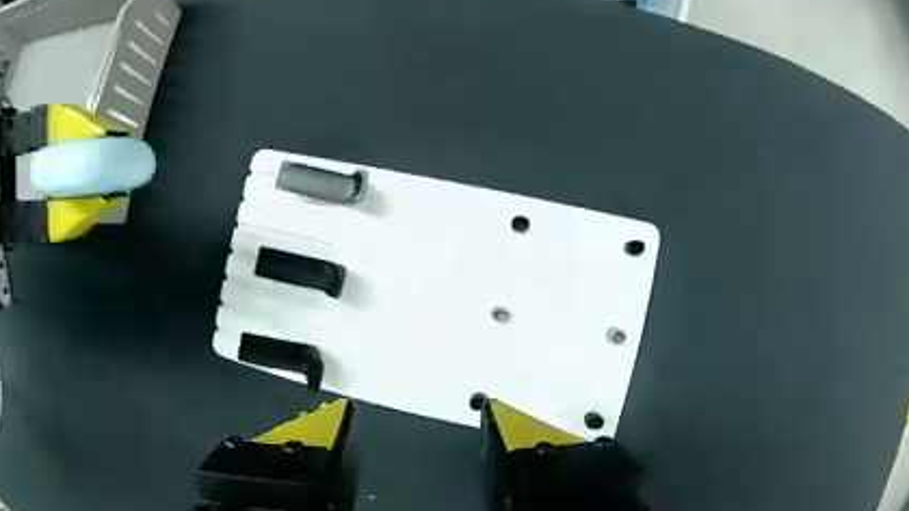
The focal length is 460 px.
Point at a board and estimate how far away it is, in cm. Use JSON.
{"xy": [444, 293], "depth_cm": 29.8}
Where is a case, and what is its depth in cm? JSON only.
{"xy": [96, 167], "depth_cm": 14.5}
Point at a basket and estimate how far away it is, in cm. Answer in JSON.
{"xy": [78, 46], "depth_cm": 38.7}
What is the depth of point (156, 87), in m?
0.359
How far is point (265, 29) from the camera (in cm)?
35.0
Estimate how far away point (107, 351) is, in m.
0.336
